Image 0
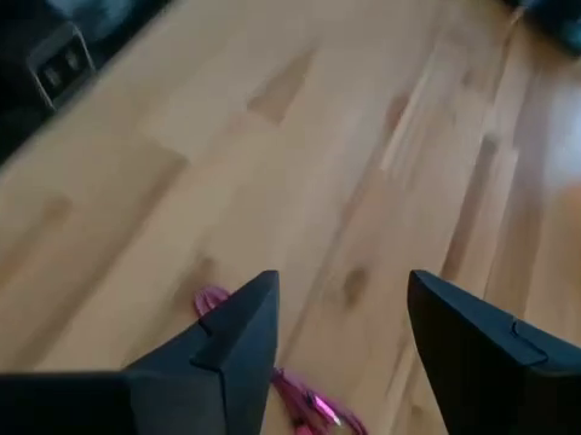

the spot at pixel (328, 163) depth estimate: 341 millimetres
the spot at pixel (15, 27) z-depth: 249 millimetres
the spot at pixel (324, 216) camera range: 321 millimetres
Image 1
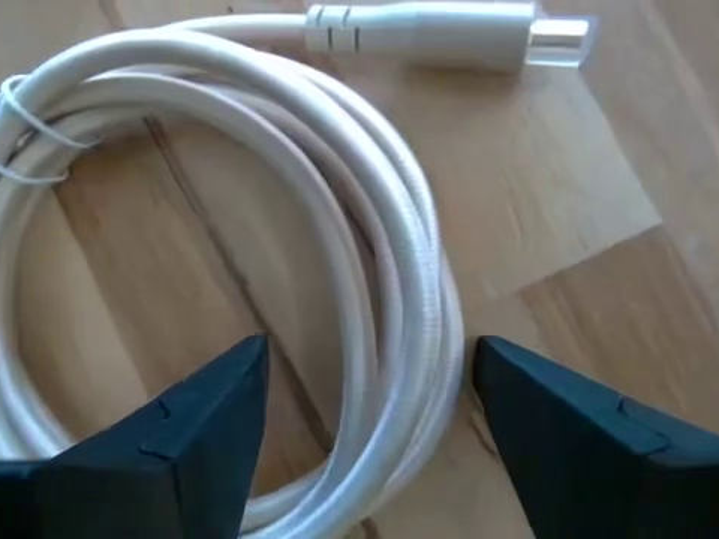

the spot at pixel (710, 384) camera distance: 103 millimetres
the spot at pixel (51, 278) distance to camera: 122 millimetres
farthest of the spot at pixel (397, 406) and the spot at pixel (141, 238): the spot at pixel (141, 238)
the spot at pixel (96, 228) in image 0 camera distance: 275 millimetres
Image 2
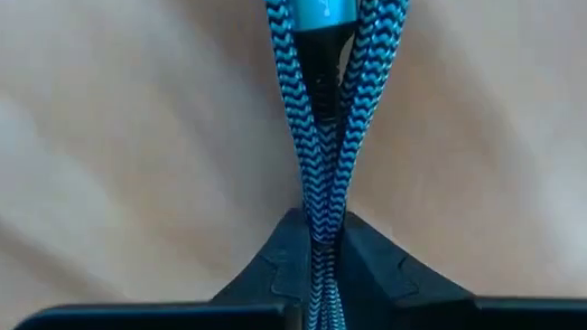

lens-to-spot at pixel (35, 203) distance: 109 millimetres
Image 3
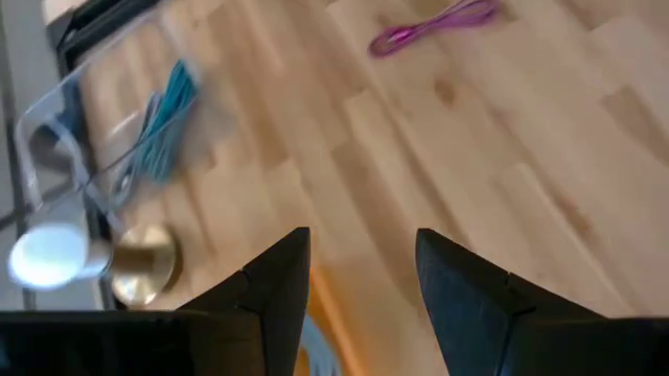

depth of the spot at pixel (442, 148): 379 millimetres
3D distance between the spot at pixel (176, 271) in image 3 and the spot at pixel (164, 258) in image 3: 21 millimetres
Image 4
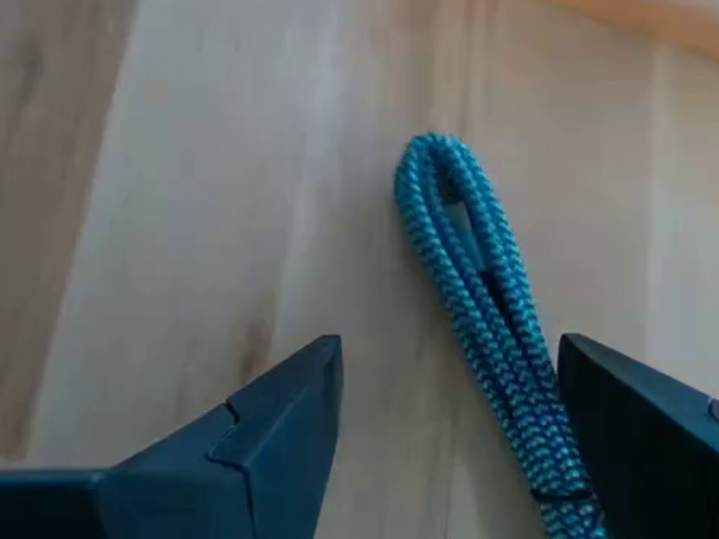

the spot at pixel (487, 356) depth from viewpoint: 110 millimetres
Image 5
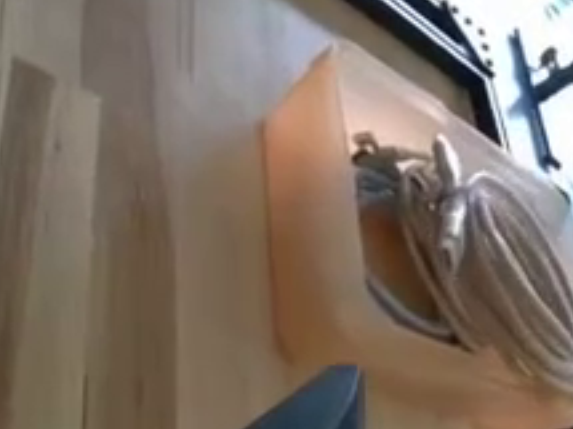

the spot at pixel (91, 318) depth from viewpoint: 379 millimetres
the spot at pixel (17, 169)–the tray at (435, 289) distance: 226 millimetres
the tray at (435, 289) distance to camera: 483 millimetres
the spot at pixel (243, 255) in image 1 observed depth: 115 millimetres
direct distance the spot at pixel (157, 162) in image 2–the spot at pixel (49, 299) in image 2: 72 millimetres
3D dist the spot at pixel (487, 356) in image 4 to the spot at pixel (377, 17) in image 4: 92 millimetres
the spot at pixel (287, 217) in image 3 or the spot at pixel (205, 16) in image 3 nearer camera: the spot at pixel (287, 217) in image 3
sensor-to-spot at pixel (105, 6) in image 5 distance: 486 millimetres
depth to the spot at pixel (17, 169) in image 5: 392 millimetres
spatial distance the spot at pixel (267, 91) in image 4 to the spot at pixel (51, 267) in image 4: 63 millimetres
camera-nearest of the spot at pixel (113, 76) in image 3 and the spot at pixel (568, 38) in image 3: the spot at pixel (568, 38) in image 3
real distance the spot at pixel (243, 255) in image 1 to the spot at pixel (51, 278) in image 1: 53 millimetres
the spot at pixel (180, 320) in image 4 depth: 119 millimetres
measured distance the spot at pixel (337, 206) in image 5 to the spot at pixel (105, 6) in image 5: 165 millimetres
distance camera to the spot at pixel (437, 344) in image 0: 84 millimetres
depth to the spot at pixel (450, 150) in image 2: 107 millimetres
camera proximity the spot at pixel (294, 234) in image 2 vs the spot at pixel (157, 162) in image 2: the spot at pixel (294, 234) in image 2
